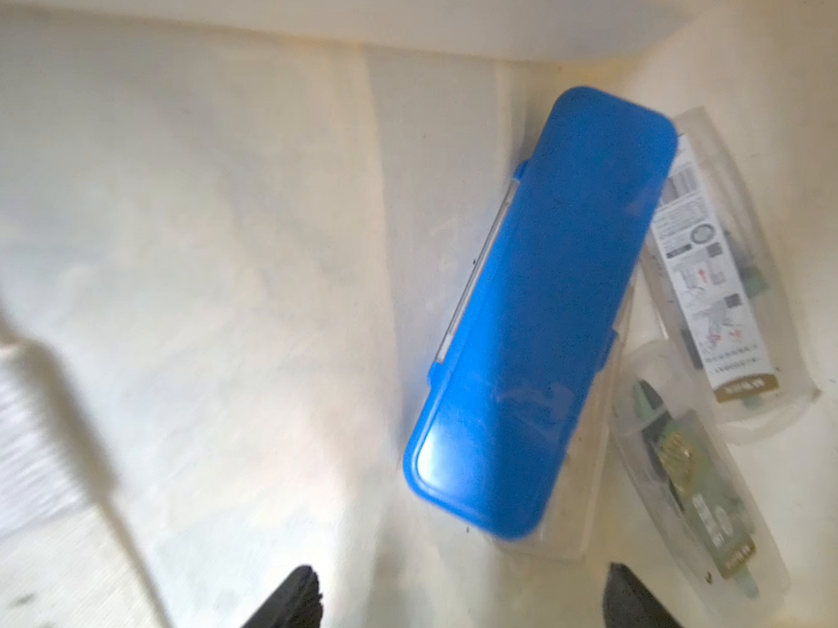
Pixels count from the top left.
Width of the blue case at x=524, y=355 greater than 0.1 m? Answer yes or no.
No
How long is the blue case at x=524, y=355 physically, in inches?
5.8 in
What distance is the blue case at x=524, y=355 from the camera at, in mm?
142 mm
